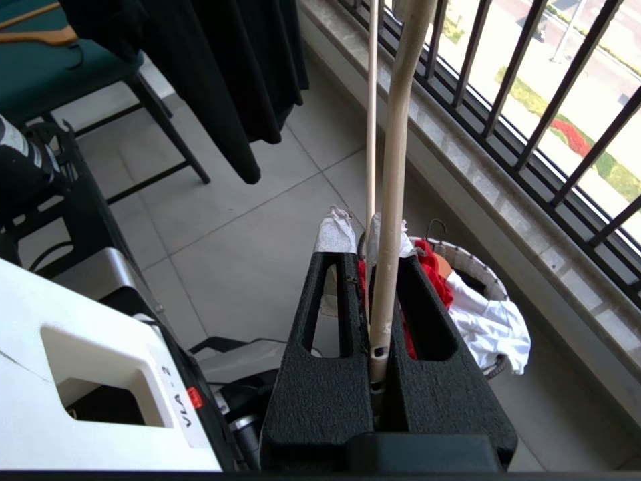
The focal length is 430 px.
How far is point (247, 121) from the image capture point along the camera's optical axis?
0.865 metres

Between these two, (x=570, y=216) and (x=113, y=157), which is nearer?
(x=570, y=216)

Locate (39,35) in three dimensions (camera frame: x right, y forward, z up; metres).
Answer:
(-0.674, 1.034, 0.490)

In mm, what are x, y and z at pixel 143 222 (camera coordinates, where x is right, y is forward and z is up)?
(-615, 1512, 64)

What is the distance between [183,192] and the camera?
1549 millimetres

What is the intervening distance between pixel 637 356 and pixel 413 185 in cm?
78.7

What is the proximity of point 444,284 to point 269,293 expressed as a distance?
60.2 cm

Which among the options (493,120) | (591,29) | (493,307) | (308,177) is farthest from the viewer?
(308,177)

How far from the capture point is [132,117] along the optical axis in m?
1.709

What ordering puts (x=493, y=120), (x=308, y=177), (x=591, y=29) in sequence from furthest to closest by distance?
(x=308, y=177)
(x=493, y=120)
(x=591, y=29)

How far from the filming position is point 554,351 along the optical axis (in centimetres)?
118.9

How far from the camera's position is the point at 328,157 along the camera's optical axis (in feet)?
5.083

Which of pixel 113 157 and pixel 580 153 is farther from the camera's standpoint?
pixel 113 157

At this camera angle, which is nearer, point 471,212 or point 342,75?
point 471,212

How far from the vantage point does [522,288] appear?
3.903 feet

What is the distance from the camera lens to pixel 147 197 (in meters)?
1.556

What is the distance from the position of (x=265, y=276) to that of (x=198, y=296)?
0.219m

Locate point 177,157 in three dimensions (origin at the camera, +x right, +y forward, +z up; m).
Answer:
(-0.528, 1.609, 0.306)

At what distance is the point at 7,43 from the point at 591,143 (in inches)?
53.71

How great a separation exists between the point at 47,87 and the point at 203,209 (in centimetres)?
61.7

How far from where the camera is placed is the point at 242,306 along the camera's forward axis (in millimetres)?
1346

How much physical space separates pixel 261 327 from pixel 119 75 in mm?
776

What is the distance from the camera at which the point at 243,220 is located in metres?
1.476
